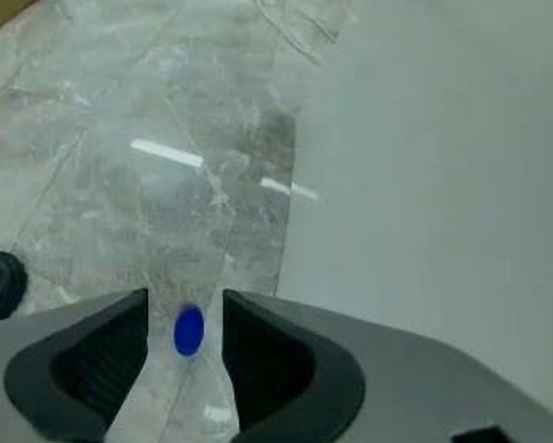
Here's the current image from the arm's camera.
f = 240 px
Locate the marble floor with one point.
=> (156, 78)
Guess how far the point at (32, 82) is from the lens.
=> 14.4 inches
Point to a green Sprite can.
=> No green Sprite can visible
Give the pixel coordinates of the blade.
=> No blade visible
